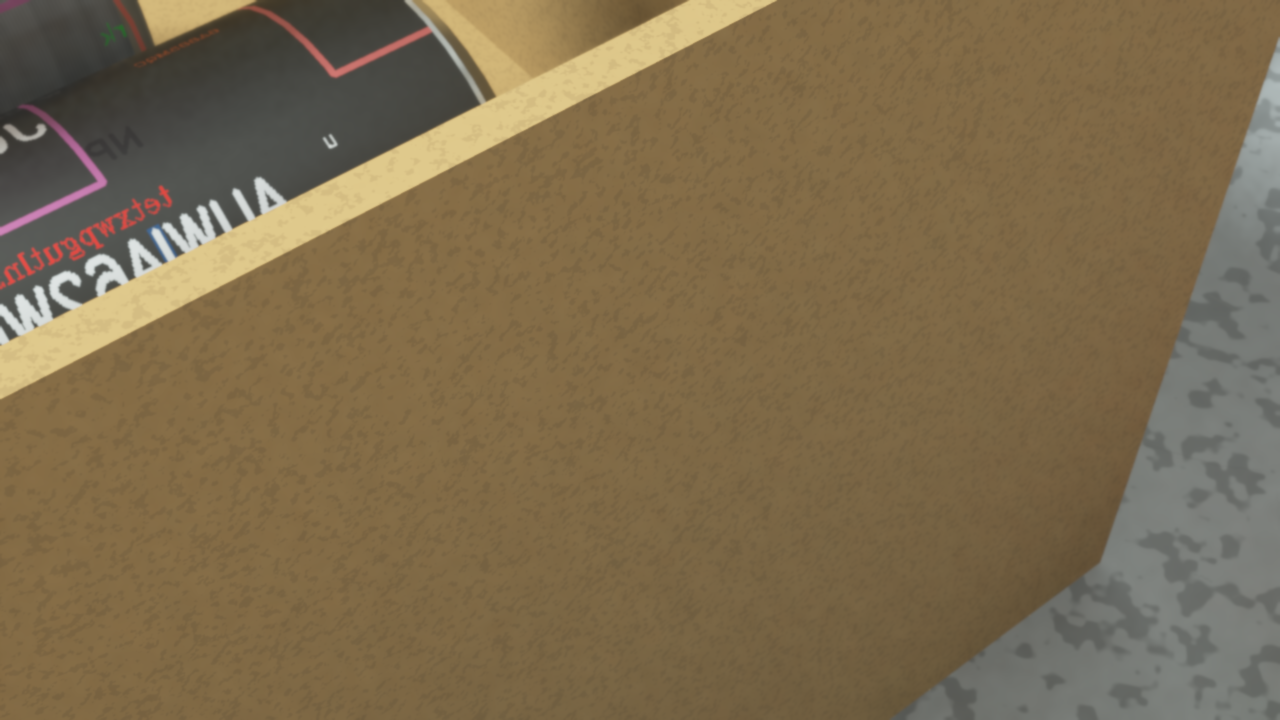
distance from camera to the point at 725,119? Give it in cm.
=> Approximately 17.5cm.
distance from camera to the point at 1253,103? Give it in cm.
=> Approximately 25.2cm.
distance from camera to the point at 880,642? Give it in cm.
=> Approximately 28.8cm.
distance from camera to the point at 94,713? Give it in cm.
=> Approximately 16.9cm.
distance from camera to the point at 144,227? Give it in cm.
=> Approximately 28.6cm.
distance from camera to the point at 819,450? Give it in cm.
=> Approximately 23.2cm.
